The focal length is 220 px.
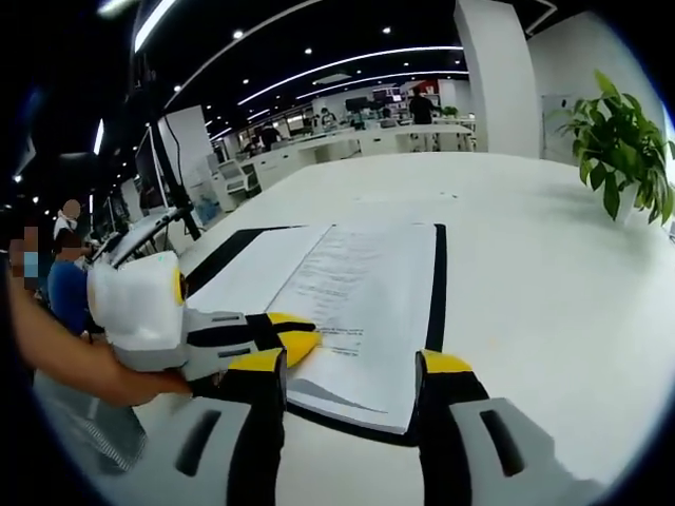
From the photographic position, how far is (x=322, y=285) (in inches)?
10.60

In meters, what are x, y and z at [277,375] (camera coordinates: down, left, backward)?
(0.049, 0.029, -0.082)

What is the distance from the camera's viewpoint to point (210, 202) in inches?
137.82

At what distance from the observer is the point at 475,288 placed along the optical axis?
221mm

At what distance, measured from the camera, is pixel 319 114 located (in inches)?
198.28

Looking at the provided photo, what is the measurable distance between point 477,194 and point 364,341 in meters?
0.421

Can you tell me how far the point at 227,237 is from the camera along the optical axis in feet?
1.713

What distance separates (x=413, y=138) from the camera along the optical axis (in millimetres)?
3818

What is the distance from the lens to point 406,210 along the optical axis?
0.414 meters

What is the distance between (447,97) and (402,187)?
6.519 meters

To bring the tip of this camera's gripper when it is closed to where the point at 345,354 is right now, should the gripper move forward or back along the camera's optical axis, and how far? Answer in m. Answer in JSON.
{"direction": "forward", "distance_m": 0.055}

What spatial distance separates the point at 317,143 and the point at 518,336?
2709 millimetres

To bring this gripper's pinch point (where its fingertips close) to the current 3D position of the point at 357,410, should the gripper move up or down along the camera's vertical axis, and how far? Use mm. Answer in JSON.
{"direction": "down", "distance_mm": 49}

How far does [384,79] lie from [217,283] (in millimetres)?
6840

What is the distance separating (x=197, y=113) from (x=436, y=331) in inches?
220.81

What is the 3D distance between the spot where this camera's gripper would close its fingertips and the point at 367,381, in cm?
4.6

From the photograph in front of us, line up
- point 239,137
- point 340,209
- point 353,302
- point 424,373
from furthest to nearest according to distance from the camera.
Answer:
point 239,137, point 340,209, point 353,302, point 424,373

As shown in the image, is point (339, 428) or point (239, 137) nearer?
point (339, 428)

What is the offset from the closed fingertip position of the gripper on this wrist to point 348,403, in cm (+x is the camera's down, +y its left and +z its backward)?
(4.6, 0.2, -1.6)

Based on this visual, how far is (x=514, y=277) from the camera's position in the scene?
0.707 feet

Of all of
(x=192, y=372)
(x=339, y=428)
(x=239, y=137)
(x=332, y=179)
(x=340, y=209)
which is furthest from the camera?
(x=239, y=137)

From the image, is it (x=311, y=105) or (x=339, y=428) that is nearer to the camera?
(x=339, y=428)

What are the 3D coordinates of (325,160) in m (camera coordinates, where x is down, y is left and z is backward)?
(-1.466, 0.314, -3.081)

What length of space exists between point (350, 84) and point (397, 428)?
6969 millimetres

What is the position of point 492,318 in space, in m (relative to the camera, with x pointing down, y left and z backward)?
(0.060, -0.146, -0.184)

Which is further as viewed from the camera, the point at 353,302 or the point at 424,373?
the point at 353,302

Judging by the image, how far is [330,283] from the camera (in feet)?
0.881
